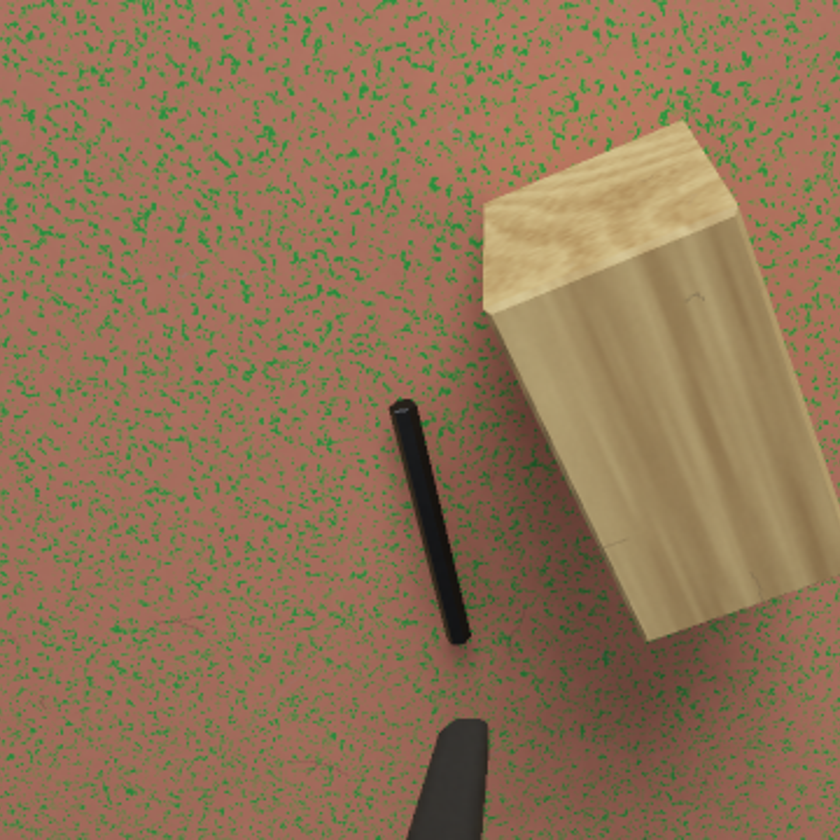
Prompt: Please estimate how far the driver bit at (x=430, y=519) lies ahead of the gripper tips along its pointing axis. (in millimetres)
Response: That'd be 97 millimetres.

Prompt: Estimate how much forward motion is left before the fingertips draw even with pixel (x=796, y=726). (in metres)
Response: About 0.109 metres.

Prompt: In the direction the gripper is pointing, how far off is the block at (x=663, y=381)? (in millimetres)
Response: The block at (x=663, y=381) is 56 millimetres ahead.

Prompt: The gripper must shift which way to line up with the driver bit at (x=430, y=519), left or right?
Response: That's left.

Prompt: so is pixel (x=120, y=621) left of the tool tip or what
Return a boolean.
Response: True

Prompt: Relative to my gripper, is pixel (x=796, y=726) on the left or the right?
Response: Right, no doubt.

